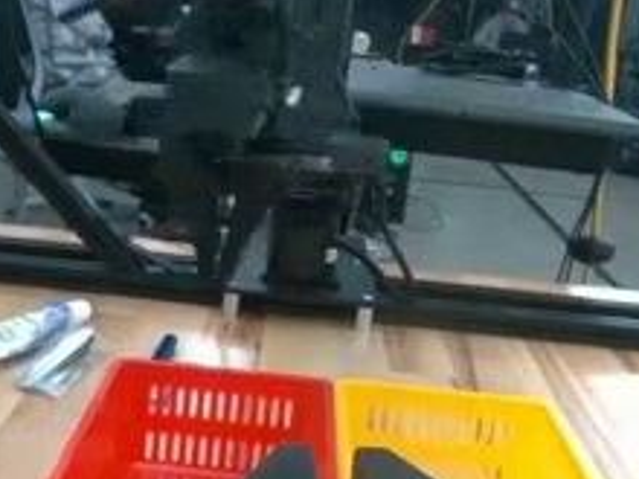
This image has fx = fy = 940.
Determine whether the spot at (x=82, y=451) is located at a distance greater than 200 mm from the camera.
Yep.
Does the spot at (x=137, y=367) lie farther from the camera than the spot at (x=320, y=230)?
Nope.
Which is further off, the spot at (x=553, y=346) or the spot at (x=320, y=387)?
The spot at (x=553, y=346).
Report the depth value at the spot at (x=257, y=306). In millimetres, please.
About 764 mm.
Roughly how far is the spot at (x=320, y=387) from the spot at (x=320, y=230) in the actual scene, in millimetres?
About 290 mm.
